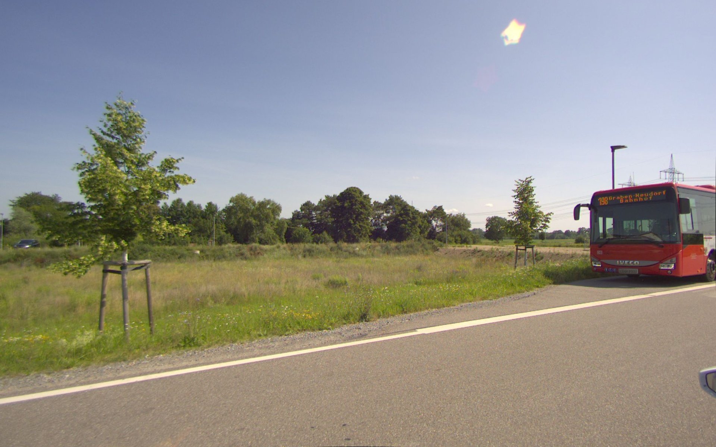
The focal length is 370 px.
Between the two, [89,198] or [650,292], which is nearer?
[89,198]

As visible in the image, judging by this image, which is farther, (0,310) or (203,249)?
(203,249)

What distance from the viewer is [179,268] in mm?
33723

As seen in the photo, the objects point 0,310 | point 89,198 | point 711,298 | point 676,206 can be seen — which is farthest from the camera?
point 0,310

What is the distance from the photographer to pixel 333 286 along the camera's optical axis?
24.4 meters

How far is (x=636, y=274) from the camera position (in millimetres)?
12833

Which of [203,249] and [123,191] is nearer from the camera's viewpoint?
[123,191]

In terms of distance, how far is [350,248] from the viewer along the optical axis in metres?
57.0

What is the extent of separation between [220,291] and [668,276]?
2041 cm

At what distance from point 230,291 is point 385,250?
4094cm

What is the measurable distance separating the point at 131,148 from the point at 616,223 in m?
15.2

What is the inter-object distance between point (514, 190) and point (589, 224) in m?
3.78

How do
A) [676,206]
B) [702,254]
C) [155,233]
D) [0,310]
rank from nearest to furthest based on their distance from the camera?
[155,233], [676,206], [702,254], [0,310]

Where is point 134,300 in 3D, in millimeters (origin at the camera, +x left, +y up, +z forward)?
(11858, -3720, 19257)

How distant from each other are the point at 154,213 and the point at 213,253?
43.4 metres

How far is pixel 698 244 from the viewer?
11.5 meters

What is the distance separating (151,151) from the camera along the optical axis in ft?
21.8

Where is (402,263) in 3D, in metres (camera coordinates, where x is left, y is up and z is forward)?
(-4.64, -3.96, 41.13)

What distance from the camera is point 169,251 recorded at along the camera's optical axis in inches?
1760

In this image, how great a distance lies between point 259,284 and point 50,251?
1224 inches

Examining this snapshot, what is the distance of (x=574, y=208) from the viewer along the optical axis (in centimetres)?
1261

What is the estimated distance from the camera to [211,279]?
25.6 m

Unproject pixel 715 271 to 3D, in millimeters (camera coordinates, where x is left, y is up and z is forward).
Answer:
(-13361, -1642, 13818)
